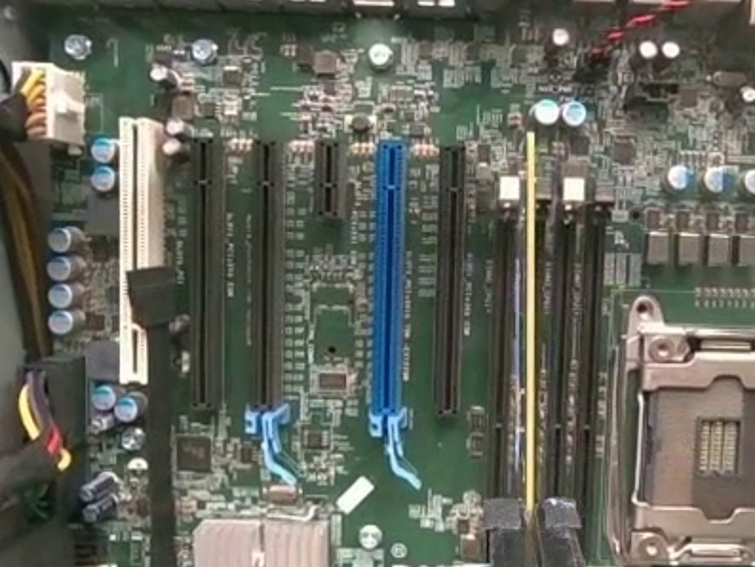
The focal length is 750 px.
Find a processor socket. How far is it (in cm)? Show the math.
Pixel: (717, 434)
Edges: (709, 563), (722, 330)
Span in pixels = sqrt((722 - 709)^2 + (563 - 330)^2) = 233 px
True span ≈ 8.3 cm
Distance = focal length * true span / span in pixels = 750 * 8.3 / 233 = 26.7 cm
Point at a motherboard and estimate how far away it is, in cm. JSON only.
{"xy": [328, 303], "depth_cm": 25.7}
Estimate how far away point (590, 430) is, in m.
0.259
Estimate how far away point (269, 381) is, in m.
0.249
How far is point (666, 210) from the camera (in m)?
0.258
